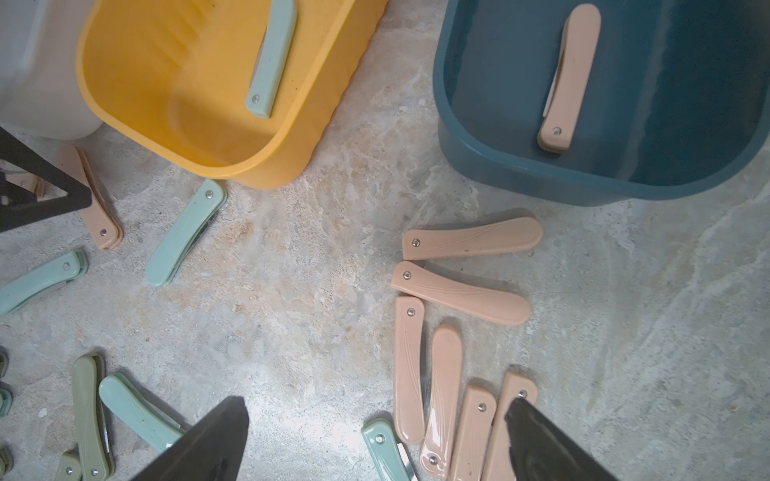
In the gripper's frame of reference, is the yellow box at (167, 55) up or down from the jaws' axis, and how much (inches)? Up 4.9 inches
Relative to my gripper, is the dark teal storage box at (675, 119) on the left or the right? Right
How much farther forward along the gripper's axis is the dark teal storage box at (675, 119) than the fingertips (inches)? 5.2 inches
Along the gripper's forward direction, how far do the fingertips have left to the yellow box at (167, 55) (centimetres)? 20.6 centimetres
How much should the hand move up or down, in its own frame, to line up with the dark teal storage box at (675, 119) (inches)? Up 3.2 inches
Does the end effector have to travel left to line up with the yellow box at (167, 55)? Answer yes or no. Yes
